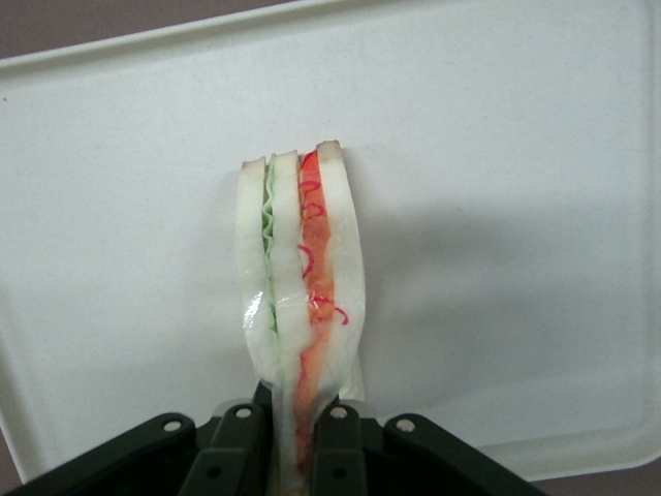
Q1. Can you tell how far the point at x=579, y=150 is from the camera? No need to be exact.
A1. The camera is 0.20 metres from the point at x=579, y=150.

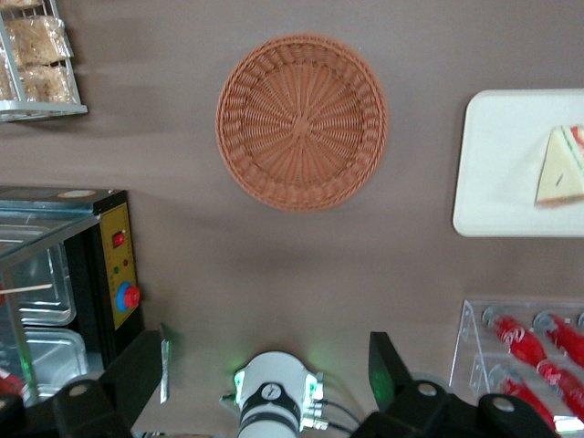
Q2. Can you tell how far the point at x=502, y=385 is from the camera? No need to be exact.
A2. The camera is 0.64 metres from the point at x=502, y=385.

